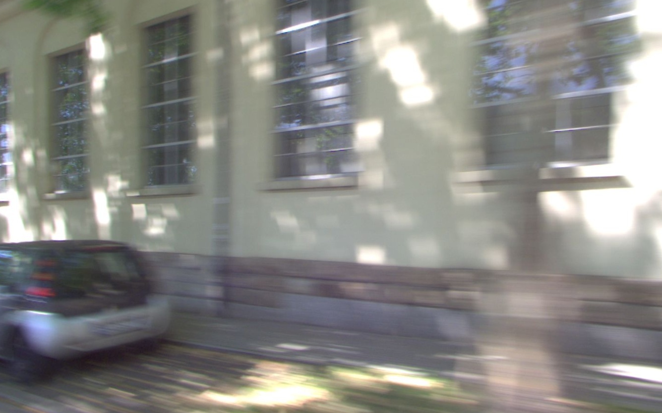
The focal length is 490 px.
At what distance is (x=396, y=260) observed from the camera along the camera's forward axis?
686 cm

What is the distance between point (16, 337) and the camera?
5.27 m

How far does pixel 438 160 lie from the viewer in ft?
21.5

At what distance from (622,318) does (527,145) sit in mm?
3329

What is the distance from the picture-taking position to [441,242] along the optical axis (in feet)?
21.4

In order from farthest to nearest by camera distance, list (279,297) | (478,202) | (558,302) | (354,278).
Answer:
(279,297)
(354,278)
(478,202)
(558,302)

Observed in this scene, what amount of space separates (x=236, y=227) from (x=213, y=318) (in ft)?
5.14

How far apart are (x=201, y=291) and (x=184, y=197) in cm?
183

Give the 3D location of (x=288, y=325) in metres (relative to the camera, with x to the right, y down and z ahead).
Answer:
(-0.65, 1.80, 7.59)

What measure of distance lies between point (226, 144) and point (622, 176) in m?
6.15

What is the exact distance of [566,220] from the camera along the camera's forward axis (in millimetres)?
2924

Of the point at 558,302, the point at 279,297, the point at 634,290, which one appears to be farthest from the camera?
the point at 279,297

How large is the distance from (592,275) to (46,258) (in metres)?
6.15

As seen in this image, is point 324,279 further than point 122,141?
No

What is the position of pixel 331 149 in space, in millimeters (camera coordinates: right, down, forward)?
(14, -910, 8287)

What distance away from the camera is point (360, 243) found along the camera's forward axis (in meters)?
7.29

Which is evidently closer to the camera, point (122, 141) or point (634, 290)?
point (634, 290)

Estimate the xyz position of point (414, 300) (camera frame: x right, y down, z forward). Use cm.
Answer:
(115, 125, 657)

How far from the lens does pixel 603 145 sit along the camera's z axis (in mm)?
5875

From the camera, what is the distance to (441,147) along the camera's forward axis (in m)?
6.56

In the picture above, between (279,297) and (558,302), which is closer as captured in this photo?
(558,302)

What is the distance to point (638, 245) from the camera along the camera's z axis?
528cm

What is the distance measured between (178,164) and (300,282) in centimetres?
397
